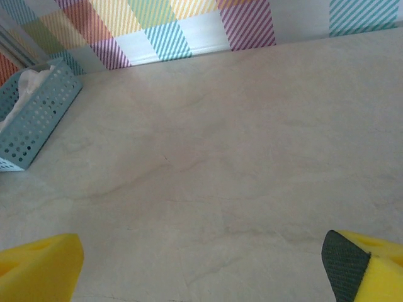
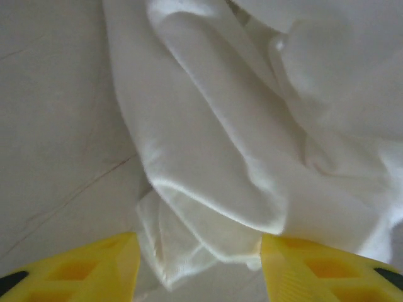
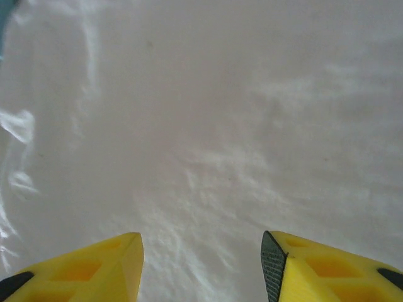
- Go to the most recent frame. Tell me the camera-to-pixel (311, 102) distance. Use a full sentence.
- The camera sees pixel (311, 102) at a depth of 15.1 cm.
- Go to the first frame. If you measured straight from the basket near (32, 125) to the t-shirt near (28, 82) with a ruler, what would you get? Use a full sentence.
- In the real scene, the basket near (32, 125) and the t-shirt near (28, 82) are separated by 12.1 cm, point to point.
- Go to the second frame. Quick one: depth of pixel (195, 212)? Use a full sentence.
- The z-distance from the camera to pixel (195, 212) is 9.2 cm.
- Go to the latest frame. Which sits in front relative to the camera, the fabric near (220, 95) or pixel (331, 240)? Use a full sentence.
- Looking at the fabric near (220, 95) and pixel (331, 240), the camera sits closer to pixel (331, 240).
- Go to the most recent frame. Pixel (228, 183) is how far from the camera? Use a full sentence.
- The distance from the camera to pixel (228, 183) is 18.0 cm.
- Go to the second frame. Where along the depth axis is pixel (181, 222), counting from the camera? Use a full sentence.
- Pixel (181, 222) sits 9.9 cm from the camera.
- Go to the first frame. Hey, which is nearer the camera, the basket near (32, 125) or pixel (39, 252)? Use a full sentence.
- Weighing the basket near (32, 125) against pixel (39, 252) for camera distance, the nearer is pixel (39, 252).
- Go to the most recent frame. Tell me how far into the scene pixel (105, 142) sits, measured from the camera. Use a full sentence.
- Measured from the camera, pixel (105, 142) is 25.6 cm away.
